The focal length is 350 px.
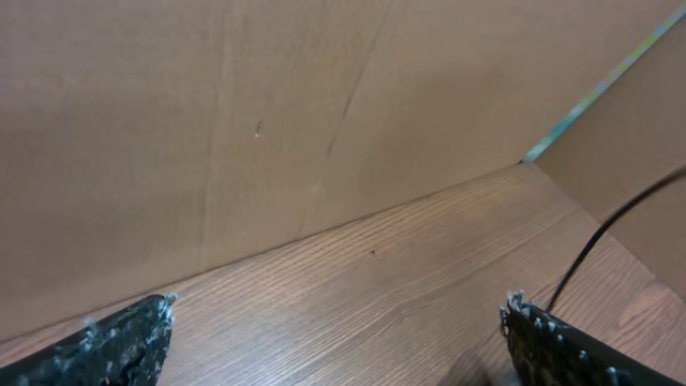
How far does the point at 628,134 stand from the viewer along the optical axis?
77.3 centimetres

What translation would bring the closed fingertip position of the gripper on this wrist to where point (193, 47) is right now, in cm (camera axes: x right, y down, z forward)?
(-9.9, -13.1, 13.5)

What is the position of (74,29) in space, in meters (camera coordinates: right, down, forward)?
(-0.147, -0.089, 0.188)

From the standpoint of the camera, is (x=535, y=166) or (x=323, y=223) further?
(x=535, y=166)

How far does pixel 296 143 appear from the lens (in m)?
0.363

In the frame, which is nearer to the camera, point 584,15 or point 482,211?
point 584,15

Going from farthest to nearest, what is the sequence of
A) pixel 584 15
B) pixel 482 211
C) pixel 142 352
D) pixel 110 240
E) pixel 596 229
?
pixel 596 229
pixel 482 211
pixel 584 15
pixel 110 240
pixel 142 352

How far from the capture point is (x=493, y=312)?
22.33 inches

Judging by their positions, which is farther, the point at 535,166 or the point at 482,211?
the point at 535,166

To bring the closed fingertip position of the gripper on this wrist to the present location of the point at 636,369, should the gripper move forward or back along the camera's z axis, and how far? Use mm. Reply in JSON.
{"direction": "back", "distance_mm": 35}

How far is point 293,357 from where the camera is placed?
42.4cm

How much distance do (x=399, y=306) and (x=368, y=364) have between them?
0.334ft

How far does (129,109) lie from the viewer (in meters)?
0.239

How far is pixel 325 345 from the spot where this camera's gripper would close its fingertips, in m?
0.387

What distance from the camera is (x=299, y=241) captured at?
0.537 metres

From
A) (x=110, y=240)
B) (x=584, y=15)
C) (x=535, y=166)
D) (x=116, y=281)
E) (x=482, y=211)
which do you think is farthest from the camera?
(x=535, y=166)

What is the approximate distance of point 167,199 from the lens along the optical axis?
32.4 cm

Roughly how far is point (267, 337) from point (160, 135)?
0.280 m

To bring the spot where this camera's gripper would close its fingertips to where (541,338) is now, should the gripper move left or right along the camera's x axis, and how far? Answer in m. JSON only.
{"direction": "right", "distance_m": 0.047}

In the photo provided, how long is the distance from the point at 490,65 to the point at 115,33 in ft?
1.370

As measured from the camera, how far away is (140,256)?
0.364m

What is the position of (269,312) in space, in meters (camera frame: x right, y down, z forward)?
(-0.097, 0.154, 0.451)

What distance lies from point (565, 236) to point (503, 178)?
0.186 metres

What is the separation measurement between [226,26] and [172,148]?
0.360 feet

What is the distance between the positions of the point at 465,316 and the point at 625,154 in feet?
1.913

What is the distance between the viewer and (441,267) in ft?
1.953

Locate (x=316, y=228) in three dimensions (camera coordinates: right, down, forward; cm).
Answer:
(-4.3, 5.5, 54.5)
